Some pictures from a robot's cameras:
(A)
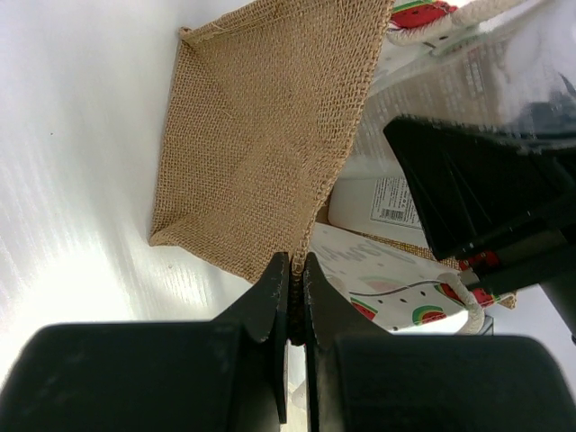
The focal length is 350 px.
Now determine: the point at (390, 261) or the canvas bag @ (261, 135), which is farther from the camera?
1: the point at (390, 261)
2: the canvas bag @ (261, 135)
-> 1: the point at (390, 261)
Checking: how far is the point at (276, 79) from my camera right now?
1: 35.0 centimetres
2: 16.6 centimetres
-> 2: 16.6 centimetres
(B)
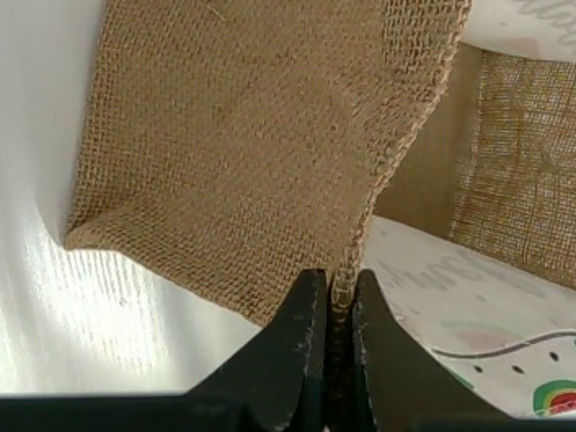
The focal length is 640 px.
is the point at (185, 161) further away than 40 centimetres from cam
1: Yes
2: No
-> 2: No
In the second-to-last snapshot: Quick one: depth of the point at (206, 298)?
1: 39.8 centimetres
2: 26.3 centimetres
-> 2: 26.3 centimetres
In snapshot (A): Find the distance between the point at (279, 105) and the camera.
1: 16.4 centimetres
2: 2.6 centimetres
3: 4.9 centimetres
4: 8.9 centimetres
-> 1: 16.4 centimetres
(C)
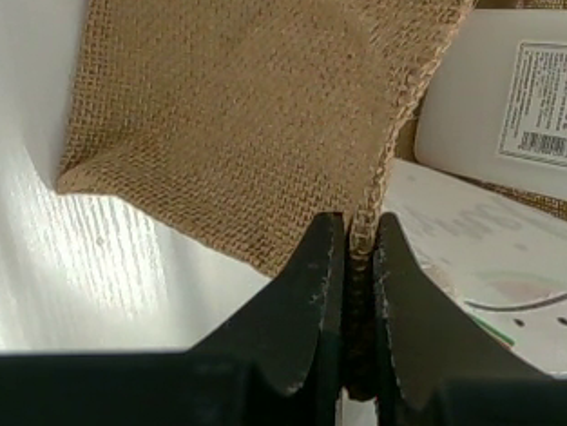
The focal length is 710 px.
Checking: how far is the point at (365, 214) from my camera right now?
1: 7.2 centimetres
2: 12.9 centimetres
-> 2: 12.9 centimetres
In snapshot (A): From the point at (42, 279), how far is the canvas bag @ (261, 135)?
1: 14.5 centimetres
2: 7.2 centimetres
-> 1: 14.5 centimetres
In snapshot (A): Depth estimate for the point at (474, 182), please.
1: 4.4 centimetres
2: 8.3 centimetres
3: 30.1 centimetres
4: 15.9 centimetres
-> 4: 15.9 centimetres
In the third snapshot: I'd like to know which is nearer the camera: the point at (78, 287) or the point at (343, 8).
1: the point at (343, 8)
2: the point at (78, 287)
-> 1: the point at (343, 8)
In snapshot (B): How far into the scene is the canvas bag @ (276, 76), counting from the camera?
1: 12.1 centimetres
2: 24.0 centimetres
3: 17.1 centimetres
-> 3: 17.1 centimetres
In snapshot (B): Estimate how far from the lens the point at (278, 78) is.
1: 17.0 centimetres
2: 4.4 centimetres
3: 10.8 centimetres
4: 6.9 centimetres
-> 1: 17.0 centimetres
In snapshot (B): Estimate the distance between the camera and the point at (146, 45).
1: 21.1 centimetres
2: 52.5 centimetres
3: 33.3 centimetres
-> 1: 21.1 centimetres
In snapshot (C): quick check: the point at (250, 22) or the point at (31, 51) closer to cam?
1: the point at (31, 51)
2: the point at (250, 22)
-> 2: the point at (250, 22)
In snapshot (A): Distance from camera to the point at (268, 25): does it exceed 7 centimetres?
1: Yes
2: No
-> 1: Yes
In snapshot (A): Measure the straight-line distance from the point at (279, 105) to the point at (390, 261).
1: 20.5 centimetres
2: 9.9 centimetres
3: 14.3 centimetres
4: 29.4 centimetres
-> 3: 14.3 centimetres
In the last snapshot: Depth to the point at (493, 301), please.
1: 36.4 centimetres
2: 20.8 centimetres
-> 2: 20.8 centimetres
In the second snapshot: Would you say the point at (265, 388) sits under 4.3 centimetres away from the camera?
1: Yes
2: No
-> 2: No
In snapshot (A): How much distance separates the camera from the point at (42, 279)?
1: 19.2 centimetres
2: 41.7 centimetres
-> 1: 19.2 centimetres
